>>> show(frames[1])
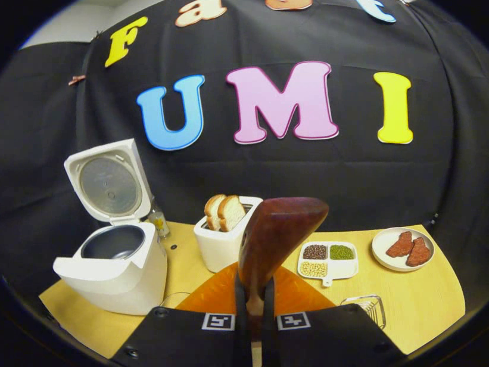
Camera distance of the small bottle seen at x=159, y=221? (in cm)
About 63.1 centimeters
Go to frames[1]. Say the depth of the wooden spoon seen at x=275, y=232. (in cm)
About 7.7 centimeters
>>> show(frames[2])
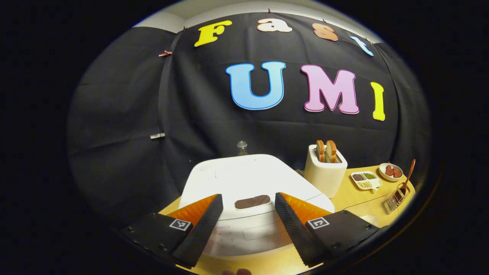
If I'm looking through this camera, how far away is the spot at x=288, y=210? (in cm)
About 9.4 centimeters
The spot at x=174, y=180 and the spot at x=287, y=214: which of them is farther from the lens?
The spot at x=174, y=180
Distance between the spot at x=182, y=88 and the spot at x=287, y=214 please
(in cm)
About 85.6 centimeters
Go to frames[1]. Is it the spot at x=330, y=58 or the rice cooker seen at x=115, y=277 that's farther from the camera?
The spot at x=330, y=58
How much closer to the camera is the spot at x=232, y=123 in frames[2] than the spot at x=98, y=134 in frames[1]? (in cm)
13.1 centimeters
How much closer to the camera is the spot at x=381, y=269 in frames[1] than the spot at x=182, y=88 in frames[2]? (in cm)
32.1 centimeters
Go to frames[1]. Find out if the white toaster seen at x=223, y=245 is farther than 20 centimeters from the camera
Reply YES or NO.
YES
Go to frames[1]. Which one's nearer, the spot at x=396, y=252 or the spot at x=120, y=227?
The spot at x=396, y=252
